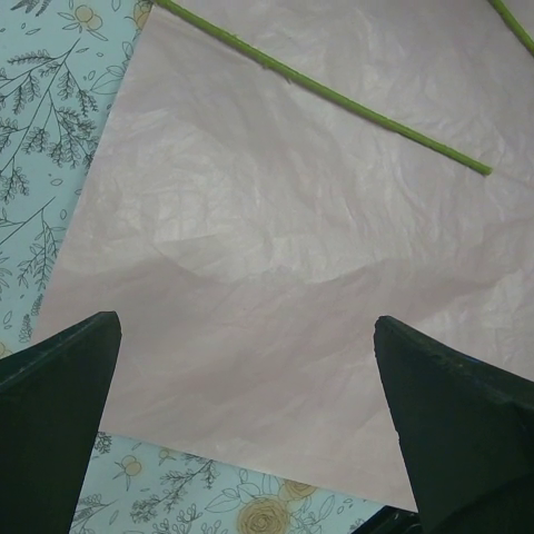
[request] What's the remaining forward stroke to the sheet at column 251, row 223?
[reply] In the pointing direction, the distance still to close between the jaws and the sheet at column 251, row 223 is 13.3 cm.
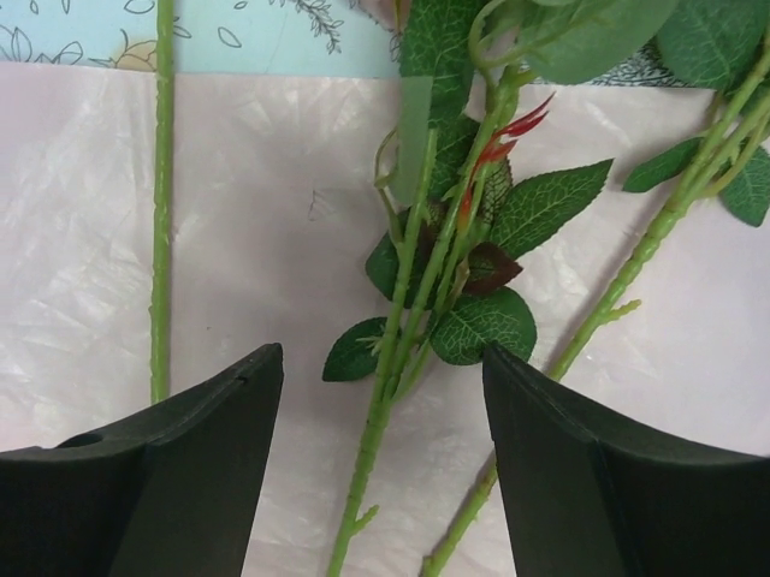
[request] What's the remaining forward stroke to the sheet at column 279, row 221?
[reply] In the pointing direction, the distance still to close between the jaws and the sheet at column 279, row 221 is 4.4 cm.
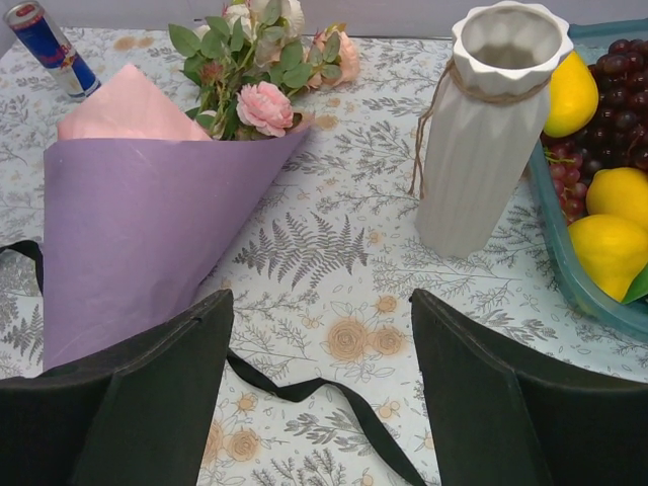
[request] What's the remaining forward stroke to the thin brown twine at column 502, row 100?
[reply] In the pointing direction, the distance still to close between the jaws and the thin brown twine at column 502, row 100 is 14.9 cm.
